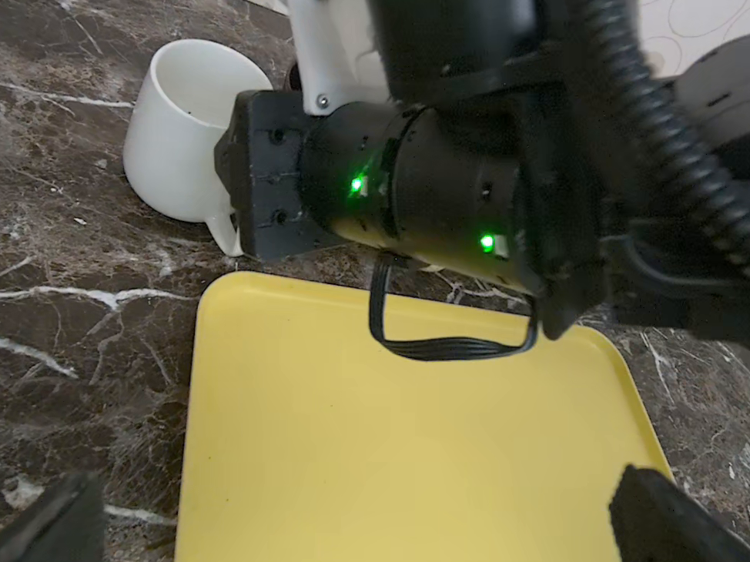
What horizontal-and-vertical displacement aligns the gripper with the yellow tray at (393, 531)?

0.9 inches right; 8.1 inches down

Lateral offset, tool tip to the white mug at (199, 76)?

4.3 inches left

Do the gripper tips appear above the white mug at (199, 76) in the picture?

No

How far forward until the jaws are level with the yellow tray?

Approx. 5.1 inches

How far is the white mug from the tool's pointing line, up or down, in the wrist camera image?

0.1 inches up

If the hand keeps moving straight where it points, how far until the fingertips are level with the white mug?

Approx. 12.1 inches

